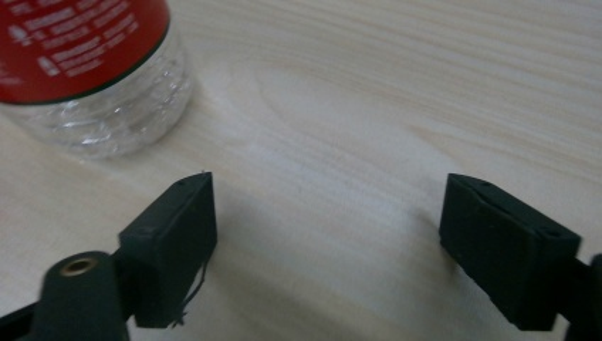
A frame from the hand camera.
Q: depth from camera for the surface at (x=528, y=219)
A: 0.063 meters
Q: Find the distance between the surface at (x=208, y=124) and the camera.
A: 0.125 meters
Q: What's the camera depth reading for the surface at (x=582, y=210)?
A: 0.107 meters
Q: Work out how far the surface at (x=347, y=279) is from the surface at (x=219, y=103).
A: 0.086 meters
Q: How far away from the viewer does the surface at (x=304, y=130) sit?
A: 0.123 meters
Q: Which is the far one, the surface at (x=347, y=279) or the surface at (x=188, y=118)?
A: the surface at (x=188, y=118)
